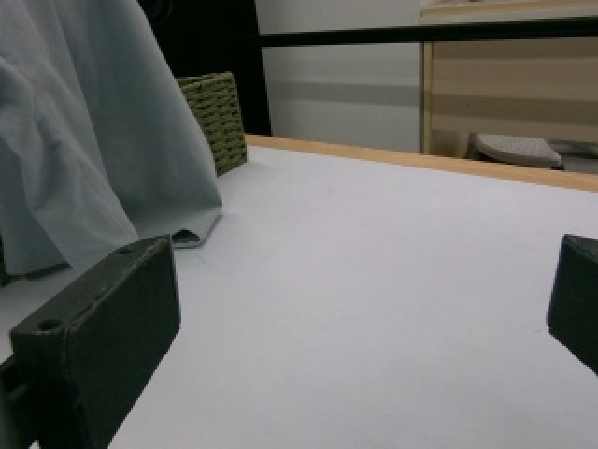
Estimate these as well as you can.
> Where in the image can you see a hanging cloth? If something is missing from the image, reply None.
(x=90, y=131)
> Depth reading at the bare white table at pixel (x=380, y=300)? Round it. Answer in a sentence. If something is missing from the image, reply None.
From the lens, the bare white table at pixel (x=380, y=300) is about 29 cm away.
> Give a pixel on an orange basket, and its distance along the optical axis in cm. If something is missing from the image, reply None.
None
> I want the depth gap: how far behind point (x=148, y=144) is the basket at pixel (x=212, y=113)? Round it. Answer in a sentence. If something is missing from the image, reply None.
With point (x=148, y=144) set to zero depth, the basket at pixel (x=212, y=113) sits at 10 cm.
